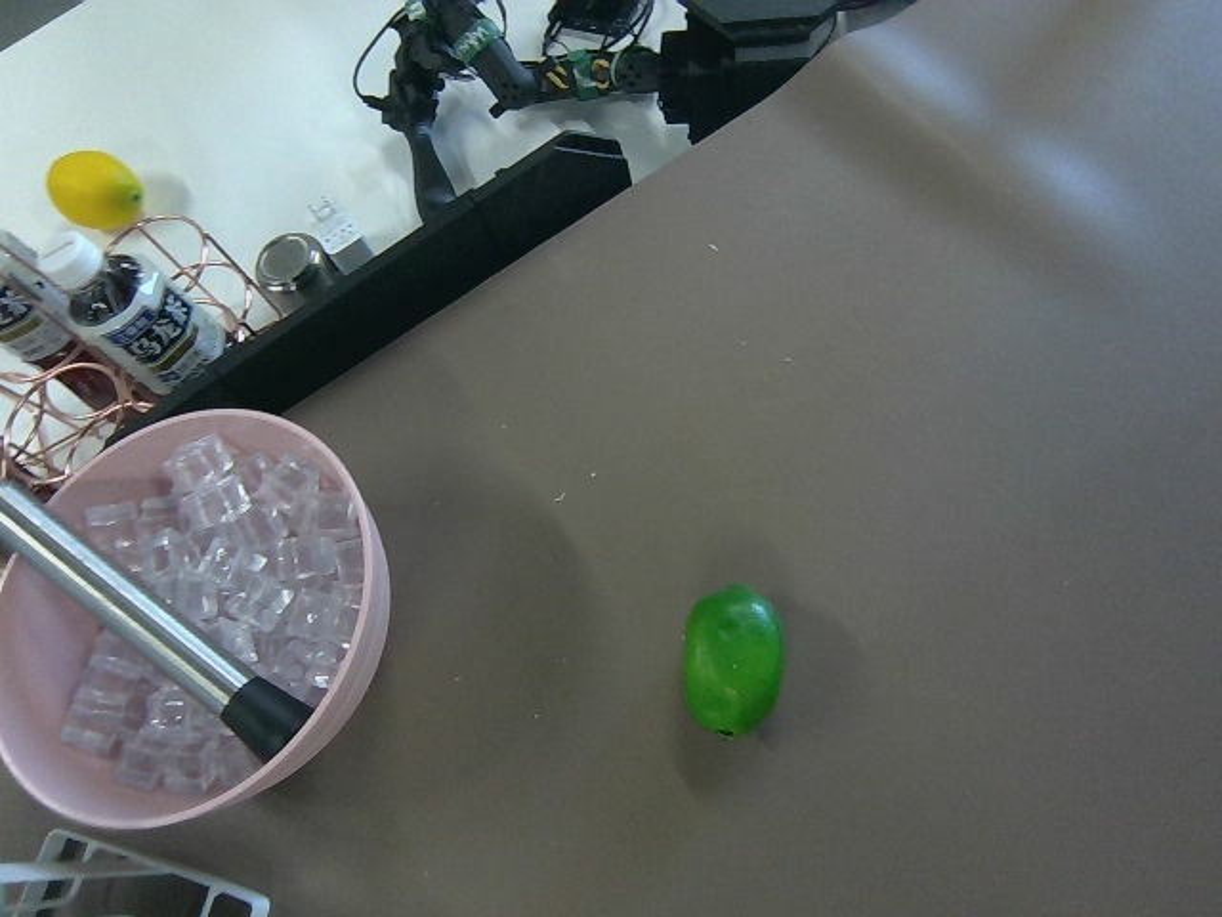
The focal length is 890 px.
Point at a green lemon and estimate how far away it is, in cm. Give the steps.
Location: (736, 639)
Edges: (734, 585), (734, 734)
Span in the image = 734 − 585 = 149 px
Actual span ≈ 7.0 cm
Depth = focal length × actual span / span in the image = 890 × 7.0 / 149 = 41.8 cm
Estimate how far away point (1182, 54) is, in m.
0.549
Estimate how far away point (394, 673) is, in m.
0.487
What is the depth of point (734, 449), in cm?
50.2
